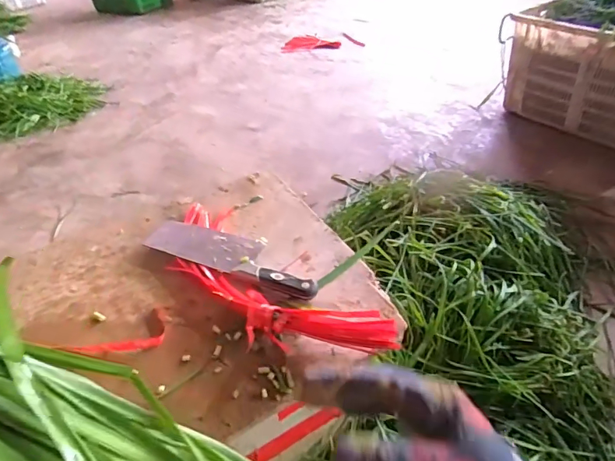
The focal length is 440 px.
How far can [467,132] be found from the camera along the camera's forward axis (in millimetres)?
1693

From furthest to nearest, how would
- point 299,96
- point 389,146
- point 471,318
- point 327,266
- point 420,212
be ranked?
point 299,96 > point 389,146 > point 420,212 > point 471,318 > point 327,266

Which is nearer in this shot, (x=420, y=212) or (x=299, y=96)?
(x=420, y=212)

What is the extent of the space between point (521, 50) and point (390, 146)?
23.59 inches

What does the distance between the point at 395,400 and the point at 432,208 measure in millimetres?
803

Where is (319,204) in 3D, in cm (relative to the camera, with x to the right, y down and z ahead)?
(3.7, -7.9, 134.3)

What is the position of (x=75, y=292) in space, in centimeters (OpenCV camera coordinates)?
(-32.3, 8.6, 61.3)

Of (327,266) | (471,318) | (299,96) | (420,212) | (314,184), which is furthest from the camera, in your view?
(299,96)

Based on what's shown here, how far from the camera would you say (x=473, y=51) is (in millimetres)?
1891

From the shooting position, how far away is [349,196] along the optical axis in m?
1.357

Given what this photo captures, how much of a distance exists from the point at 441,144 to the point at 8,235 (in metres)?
1.446

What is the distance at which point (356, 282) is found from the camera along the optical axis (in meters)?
0.609

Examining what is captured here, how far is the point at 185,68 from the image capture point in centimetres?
238.7

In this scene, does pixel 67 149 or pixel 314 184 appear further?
pixel 67 149

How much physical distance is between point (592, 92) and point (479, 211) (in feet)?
2.840

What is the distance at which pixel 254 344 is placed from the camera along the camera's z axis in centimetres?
51.9

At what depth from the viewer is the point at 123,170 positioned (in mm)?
1542

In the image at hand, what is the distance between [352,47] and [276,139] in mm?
1112

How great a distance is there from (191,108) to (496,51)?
50.45 inches

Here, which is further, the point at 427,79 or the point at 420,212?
the point at 427,79

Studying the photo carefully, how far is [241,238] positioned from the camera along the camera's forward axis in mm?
672

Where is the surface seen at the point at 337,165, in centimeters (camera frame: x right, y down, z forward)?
(10.4, -22.7, 153.8)

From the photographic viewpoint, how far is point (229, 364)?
20.12 inches
